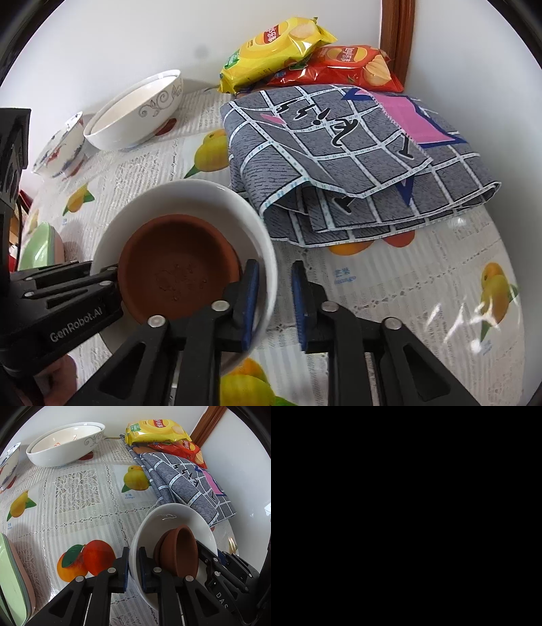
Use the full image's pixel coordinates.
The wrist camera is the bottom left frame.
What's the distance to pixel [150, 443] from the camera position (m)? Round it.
0.24 m.
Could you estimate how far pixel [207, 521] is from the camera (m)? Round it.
0.12 m.
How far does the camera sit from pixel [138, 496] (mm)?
175 mm.
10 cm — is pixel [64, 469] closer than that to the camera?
Nope.
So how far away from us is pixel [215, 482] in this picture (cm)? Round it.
23 cm.
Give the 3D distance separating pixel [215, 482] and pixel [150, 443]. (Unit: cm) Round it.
23 cm.
